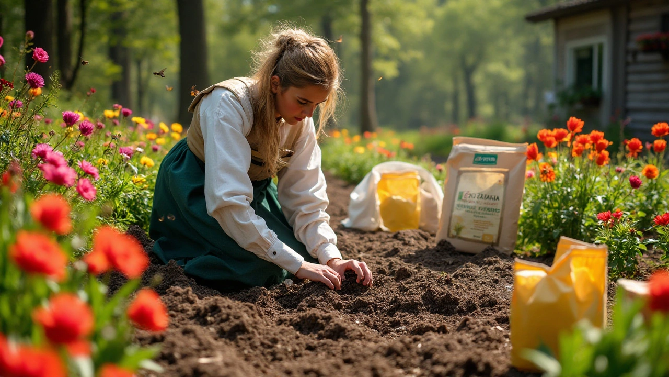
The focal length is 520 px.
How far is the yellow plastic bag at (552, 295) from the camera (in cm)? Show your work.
Edges: (604, 245), (513, 365)
True size: about 44.5 cm
Size in pixels = sqrt((604 - 513)^2 + (365 - 245)^2) = 151 px
Distance from the camera = focal length * true size / size in pixels = 520 * 44.5 / 151 = 153.2 cm
